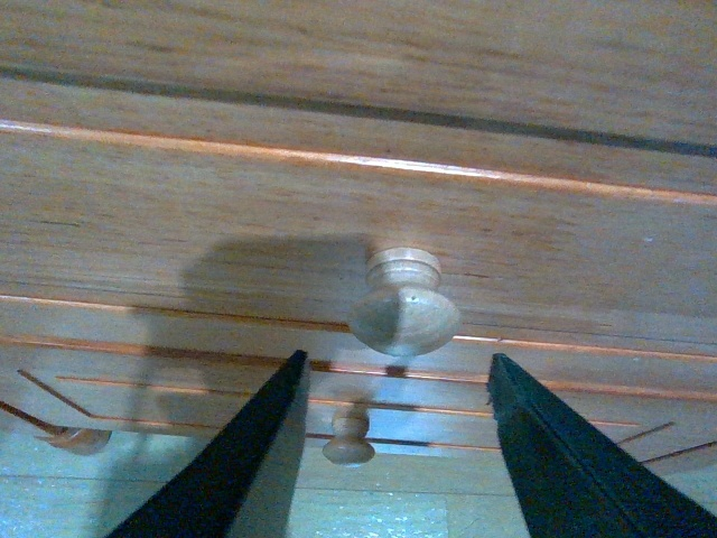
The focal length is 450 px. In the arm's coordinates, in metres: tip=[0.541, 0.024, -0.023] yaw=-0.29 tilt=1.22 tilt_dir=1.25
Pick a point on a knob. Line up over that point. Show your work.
Knob: at (403, 306)
Spot straight below the gripper: (397, 369)
Gap right in the picture ~ -0.001 m
Gap up in the picture ~ 0.005 m
Picture right, in the arm's axes = (cos(yaw), sin(yaw)) = (cos(-0.29), sin(-0.29)) = (0.958, -0.286)
Picture up, in the arm's axes = (-sin(yaw), cos(yaw)) = (0.286, 0.958)
Move = gap right * picture right + gap up * picture up = -0.001 * (0.958, -0.286) + 0.005 * (0.286, 0.958) = (0.000, 0.005) m
New position = tip + move = (0.541, 0.024) + (0.000, 0.005) = (0.541, 0.029) m
Distance to move = sqrt(0.000**2 + 0.005**2) = 0.005 m
Lined up before moving (within 0.02 m)? 0.005 < 0.02, so yes
